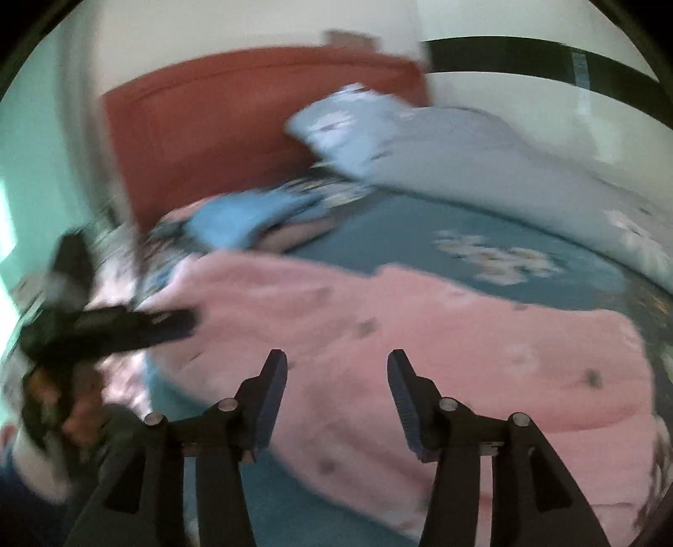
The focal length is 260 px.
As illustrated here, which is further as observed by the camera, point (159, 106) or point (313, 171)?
point (313, 171)

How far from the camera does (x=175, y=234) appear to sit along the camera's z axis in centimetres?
62.1

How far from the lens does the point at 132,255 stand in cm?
43.8

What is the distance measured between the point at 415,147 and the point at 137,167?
0.92 metres

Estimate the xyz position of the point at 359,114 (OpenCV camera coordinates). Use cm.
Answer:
(8.5, -59.8, 73.3)

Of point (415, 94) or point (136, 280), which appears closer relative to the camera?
point (136, 280)

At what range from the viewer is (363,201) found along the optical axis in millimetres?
615

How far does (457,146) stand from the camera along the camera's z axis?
0.76 metres

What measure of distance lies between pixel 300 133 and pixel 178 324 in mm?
839

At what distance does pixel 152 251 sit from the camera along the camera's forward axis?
1.848ft

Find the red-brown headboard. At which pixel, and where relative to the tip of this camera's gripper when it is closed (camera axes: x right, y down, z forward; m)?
(236,122), offset (-0.349, -0.630, 0.600)

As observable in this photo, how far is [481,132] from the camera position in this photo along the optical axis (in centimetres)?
87.1

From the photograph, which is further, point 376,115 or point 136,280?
point 376,115

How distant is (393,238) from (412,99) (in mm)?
1356

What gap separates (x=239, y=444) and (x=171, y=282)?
0.31m

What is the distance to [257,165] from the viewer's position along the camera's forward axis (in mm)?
857

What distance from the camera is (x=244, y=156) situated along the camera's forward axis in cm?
81.1

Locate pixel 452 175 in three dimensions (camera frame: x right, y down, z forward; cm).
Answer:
(29.4, -28.3, 54.7)
